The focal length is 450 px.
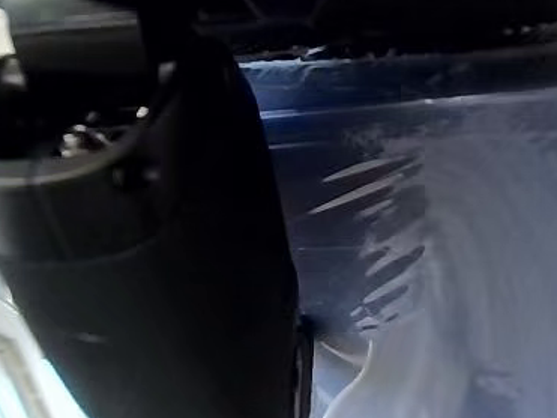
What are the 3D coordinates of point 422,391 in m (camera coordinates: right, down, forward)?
(0.034, 0.043, 0.107)

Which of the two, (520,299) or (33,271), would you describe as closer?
(33,271)

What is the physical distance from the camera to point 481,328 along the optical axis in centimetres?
9.1

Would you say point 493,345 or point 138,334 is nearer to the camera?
point 138,334

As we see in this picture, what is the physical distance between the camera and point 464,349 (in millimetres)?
96

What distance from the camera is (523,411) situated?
0.099 metres

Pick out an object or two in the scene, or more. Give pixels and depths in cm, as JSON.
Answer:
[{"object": "folder", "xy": [524, 194], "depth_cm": 7.2}]

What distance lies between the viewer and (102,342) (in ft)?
0.218

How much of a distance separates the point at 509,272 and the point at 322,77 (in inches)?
1.98

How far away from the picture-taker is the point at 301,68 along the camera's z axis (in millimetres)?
78

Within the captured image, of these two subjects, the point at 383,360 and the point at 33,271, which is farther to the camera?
the point at 383,360

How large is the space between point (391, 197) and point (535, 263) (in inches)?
1.14

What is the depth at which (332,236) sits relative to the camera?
0.090m

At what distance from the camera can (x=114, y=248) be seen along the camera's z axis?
5.7 centimetres

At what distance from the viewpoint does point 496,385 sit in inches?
3.87

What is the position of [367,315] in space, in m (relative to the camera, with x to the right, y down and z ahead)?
(0.020, 0.023, 0.100)

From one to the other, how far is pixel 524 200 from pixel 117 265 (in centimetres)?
6.3

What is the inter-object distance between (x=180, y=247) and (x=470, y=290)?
5.8cm
